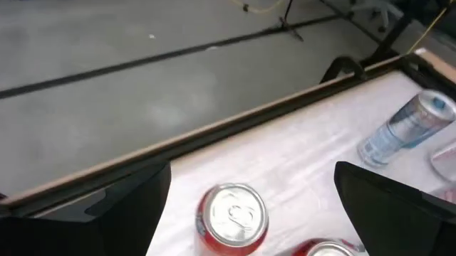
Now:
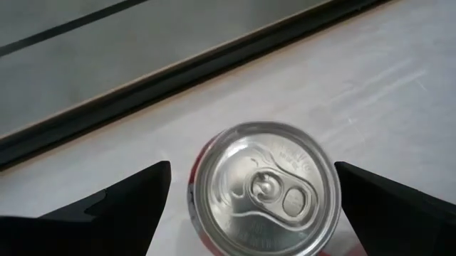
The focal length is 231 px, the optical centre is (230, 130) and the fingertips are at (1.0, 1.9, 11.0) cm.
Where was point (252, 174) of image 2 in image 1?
[229, 206]
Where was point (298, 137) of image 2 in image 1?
[251, 191]
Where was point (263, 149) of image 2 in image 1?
[234, 195]
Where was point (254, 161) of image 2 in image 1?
[230, 200]
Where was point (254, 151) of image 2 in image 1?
[230, 196]
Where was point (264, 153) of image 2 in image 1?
[235, 197]
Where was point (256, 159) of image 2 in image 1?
[231, 200]
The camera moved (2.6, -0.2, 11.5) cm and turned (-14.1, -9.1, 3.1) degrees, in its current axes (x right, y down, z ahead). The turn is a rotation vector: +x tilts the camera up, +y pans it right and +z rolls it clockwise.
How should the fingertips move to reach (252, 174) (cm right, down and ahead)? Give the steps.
Same point in image 1: (229, 206)
Lens distortion: small
With the camera's turn undone = (229, 206) rotated by (14.1, 9.1, -3.1) degrees = (268, 146)
Parallax in y = 146 − 174 = -28 px
Pixels from centre = 146 − 130 = 16 px
Depth = (focal length × move down − pixels from centre × move ahead) / parallax = (231 × (-0.2) − 16 × 11.5) / (-28) = (-46.2 − 184) / (-28) = -230.2 / (-28) = 8.2 cm
Right of the camera = (x − centre x) × depth / focal length = (252 − 230) × 8.2 / 231 = 0.8 cm
Down from the camera = (y − centre y) × depth / focal length = (174 − 130) × 8.2 / 231 = 1.6 cm
Offset = (right, down, depth) − fingertips = (0.8, 1.6, 8.2) − (1.0, 1.9, 11.0) = (-0.2, -0.3, -2.8) cm
Would closing now pinch that exact spot? maybe
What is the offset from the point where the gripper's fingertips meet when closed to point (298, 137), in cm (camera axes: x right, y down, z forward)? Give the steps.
Same point in image 1: (251, 191)
Lens distortion: small, but the point shifts too little to triangulate reliably
Depth ≈ 9.2 cm
Right of the camera = (x − centre x) × depth / focal length = (298 − 230) × 9.2 / 231 = 2.7 cm
Down from the camera = (y − centre y) × depth / focal length = (137 − 130) × 9.2 / 231 = 0.3 cm
Offset = (right, down, depth) − fingertips = (2.7, 0.3, 9.2) − (1.0, 1.9, 11.0) = (1.7, -1.6, -1.8) cm
Would closing now pinch that exact spot? no
